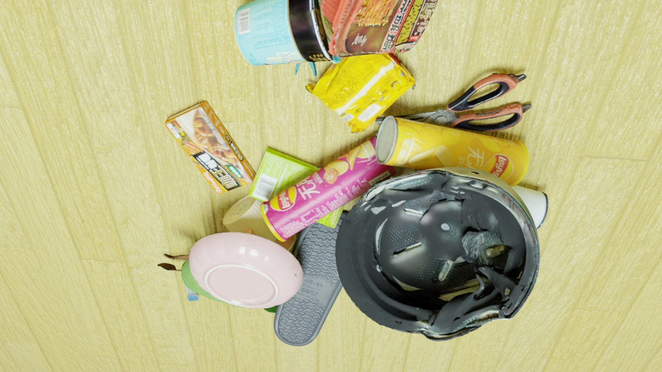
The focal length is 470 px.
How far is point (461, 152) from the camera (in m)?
0.649
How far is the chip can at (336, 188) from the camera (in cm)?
74.2
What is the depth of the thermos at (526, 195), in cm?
75.7
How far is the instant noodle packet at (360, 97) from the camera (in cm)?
67.8
